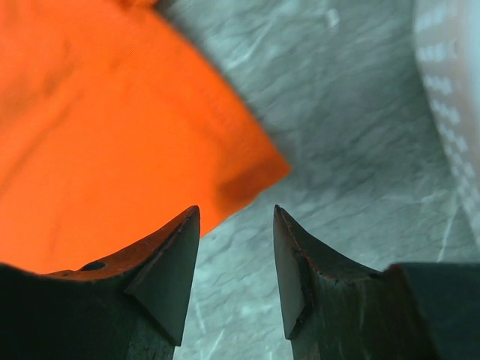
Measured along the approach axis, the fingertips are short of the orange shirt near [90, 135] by 4 cm.
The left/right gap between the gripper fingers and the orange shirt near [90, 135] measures 8 cm to the left.
